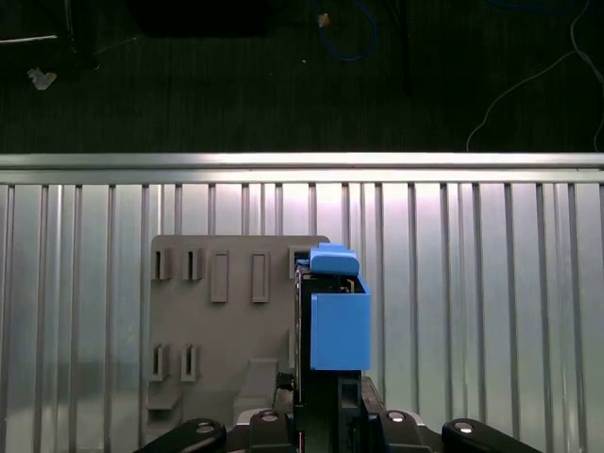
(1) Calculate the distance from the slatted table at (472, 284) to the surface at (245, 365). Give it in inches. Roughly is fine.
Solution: 11 inches
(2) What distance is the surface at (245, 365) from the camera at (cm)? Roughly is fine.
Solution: 42 centimeters
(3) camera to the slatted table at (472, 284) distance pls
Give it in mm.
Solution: 443 millimeters
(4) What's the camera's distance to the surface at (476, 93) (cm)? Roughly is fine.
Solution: 125 centimeters
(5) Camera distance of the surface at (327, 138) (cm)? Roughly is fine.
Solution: 123 centimeters
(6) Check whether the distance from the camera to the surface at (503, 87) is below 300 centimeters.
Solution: Yes
